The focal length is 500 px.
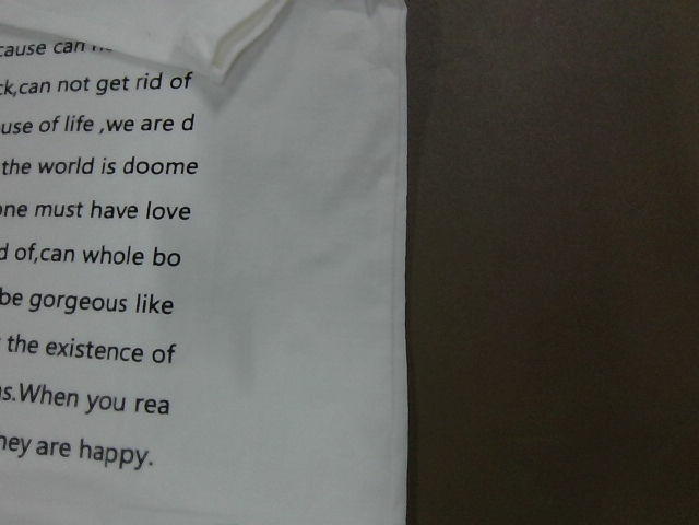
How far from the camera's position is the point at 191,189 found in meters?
0.241

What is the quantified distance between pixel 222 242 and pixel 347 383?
87mm

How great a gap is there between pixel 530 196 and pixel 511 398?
0.279 feet

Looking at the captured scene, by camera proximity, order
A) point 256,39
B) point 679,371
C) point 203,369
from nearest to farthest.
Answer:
point 679,371 → point 203,369 → point 256,39

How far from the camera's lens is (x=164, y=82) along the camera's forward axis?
0.833 ft

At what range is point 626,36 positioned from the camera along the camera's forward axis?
0.223 metres

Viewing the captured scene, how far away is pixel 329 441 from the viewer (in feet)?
0.691

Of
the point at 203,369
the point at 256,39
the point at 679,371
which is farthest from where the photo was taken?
the point at 256,39

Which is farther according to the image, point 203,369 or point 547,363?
point 203,369

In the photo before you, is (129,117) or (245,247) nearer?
(245,247)

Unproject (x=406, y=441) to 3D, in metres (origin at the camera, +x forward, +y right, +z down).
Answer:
(0.206, 0.023, 0.074)

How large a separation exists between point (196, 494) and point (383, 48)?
216 mm

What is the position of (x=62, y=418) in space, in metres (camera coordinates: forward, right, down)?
(0.231, -0.132, 0.072)

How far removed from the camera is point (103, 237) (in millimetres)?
244

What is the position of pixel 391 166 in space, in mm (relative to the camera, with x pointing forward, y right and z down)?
(227, 18, -42)

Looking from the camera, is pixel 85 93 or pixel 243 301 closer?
pixel 243 301

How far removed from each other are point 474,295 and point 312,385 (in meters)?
0.079

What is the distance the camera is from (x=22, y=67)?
0.269 meters

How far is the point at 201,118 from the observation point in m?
0.247

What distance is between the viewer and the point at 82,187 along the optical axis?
0.251 meters

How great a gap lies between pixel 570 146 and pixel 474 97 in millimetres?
47

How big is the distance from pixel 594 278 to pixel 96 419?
226 mm

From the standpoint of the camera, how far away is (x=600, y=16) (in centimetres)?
22.7
